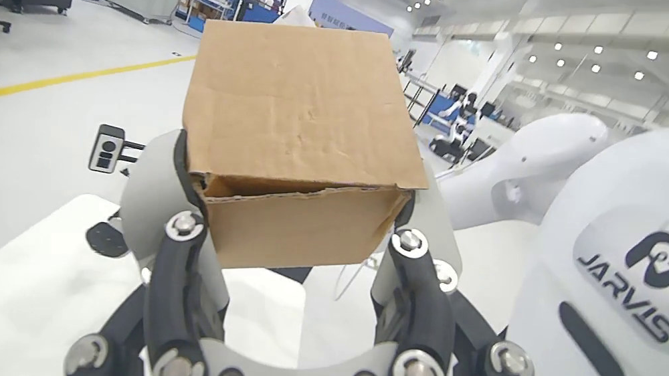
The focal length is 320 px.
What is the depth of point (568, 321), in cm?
21.9
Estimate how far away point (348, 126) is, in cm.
11.2
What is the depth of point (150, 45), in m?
4.501
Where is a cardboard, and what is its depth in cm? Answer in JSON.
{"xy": [306, 164], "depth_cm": 10.3}
